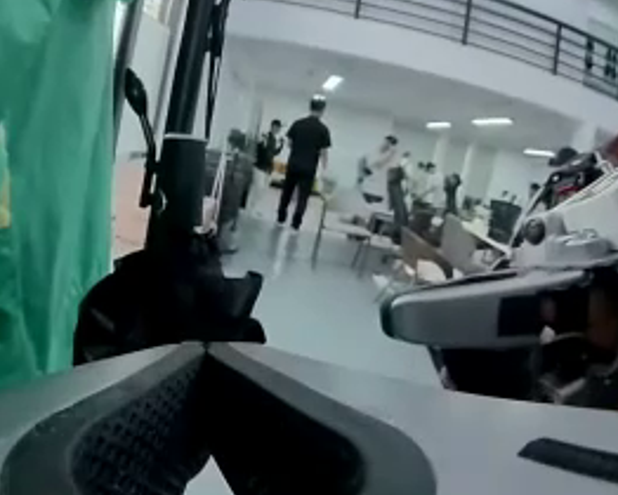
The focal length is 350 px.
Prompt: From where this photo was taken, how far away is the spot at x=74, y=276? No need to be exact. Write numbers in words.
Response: thirty-eight centimetres

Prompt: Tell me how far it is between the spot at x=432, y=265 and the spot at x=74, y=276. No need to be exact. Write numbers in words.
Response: two hundred ninety-three centimetres

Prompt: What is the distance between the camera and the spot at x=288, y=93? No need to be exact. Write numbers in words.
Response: four hundred sixty-eight centimetres

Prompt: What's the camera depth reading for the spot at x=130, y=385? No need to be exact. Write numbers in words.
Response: eight centimetres

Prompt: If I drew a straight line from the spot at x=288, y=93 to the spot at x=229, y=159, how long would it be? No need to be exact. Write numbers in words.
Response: one hundred eighty-one centimetres

